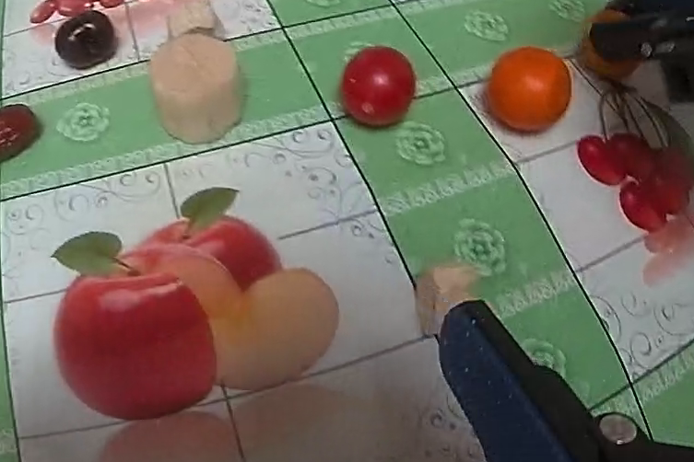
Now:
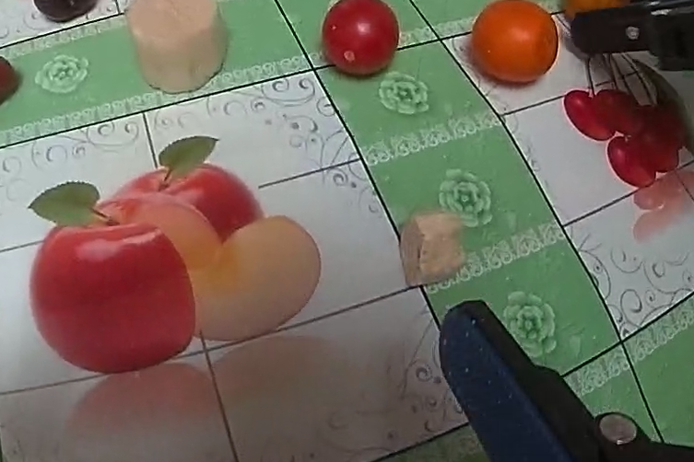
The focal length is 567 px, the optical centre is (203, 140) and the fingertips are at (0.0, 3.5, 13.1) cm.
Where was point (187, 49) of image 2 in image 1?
[207, 101]
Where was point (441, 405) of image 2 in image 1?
[455, 449]
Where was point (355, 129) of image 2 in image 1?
[372, 180]
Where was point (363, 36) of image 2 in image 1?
[381, 88]
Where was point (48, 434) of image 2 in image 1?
out of view
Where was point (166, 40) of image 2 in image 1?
[186, 94]
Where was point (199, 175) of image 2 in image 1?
[220, 227]
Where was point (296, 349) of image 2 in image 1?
[314, 398]
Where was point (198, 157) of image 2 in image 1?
[219, 209]
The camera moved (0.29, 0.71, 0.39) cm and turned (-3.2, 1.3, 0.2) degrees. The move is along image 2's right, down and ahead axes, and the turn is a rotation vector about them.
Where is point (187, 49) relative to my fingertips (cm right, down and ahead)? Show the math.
Match in image 1: (207, 101)
Lens distortion: too large to triangulate
Depth by eye ≈ 19.8 cm
Right of the camera = (x − centre x) × depth ÷ focal length = (187 − 203) × 19.8 ÷ 567 = -0.6 cm
Down from the camera = (y − centre y) × depth ÷ focal length = (49 − 140) × 19.8 ÷ 567 = -3.2 cm
Offset = (right, down, depth) − fingertips = (-0.6, -3.2, 19.8) − (0.0, 3.5, 13.1) = (-0.6, -6.7, 6.7) cm
Is that point where the fingertips would close? no
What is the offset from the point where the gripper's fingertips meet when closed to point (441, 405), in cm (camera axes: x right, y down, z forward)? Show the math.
Match in image 1: (455, 449)
Lens distortion: too large to triangulate
Depth by eye ≈ 13.7 cm
Right of the camera ≈ 6.7 cm
Down from the camera ≈ 7.5 cm
Offset = (right, down, depth) − fingertips = (6.7, 7.5, 13.7) − (0.0, 3.5, 13.1) = (6.7, 4.0, 0.6) cm
Is that point where the fingertips would close? no
